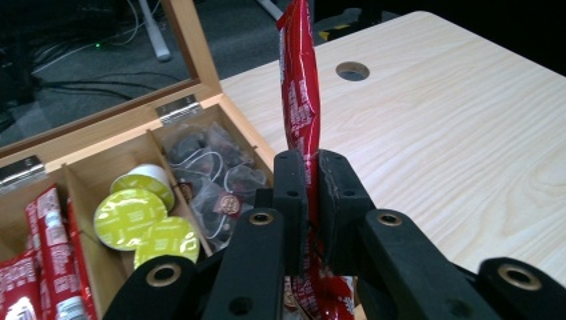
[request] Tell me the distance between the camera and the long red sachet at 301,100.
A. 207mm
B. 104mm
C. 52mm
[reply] B. 104mm
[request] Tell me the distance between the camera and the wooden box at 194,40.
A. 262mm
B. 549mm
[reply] A. 262mm
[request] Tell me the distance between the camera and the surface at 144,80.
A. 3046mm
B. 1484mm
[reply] B. 1484mm
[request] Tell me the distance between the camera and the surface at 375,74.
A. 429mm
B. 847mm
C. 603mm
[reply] A. 429mm
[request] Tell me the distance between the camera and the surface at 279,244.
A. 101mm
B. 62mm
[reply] B. 62mm
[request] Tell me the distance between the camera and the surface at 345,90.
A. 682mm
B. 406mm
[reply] B. 406mm
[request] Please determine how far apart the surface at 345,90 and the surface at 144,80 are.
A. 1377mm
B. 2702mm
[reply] A. 1377mm
